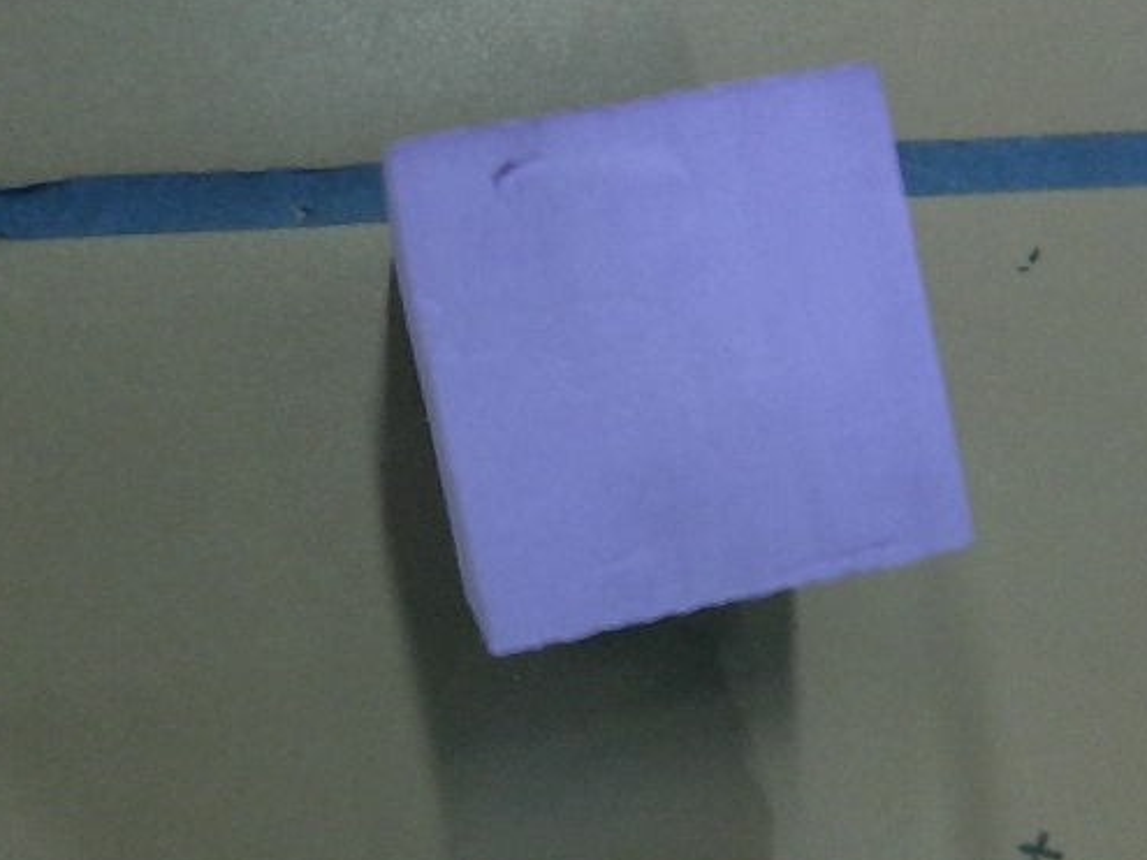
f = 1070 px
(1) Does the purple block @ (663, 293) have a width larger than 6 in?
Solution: Nope.
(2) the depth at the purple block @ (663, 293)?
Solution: Approx. 124 mm.
